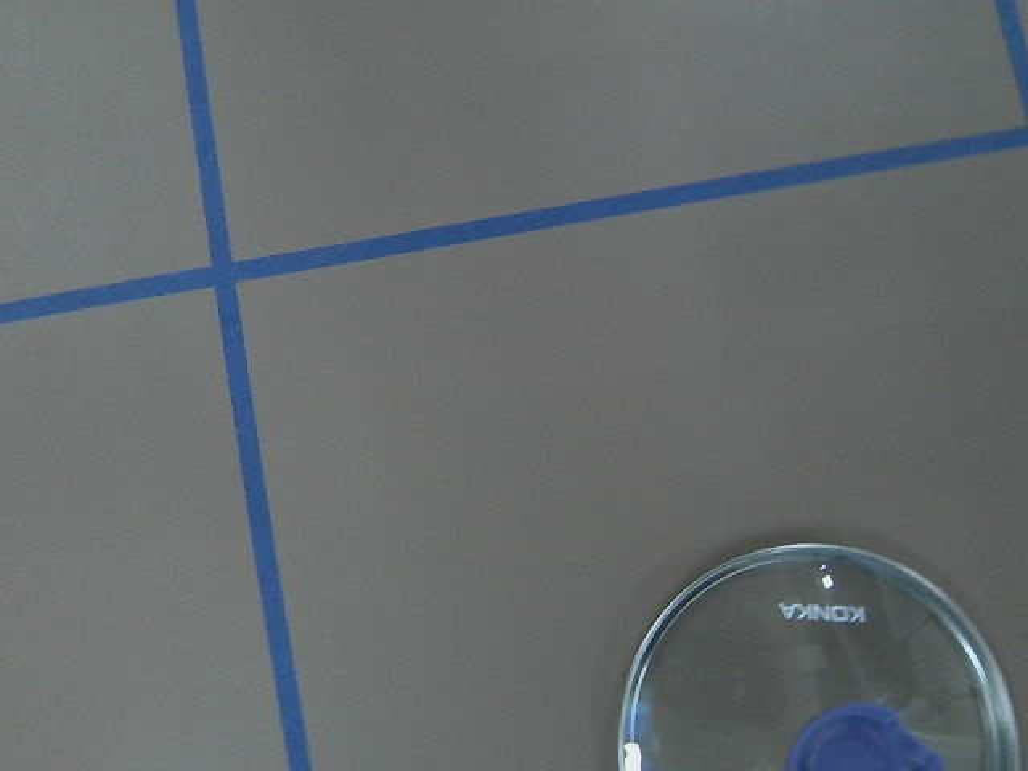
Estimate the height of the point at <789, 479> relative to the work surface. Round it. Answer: 0 cm
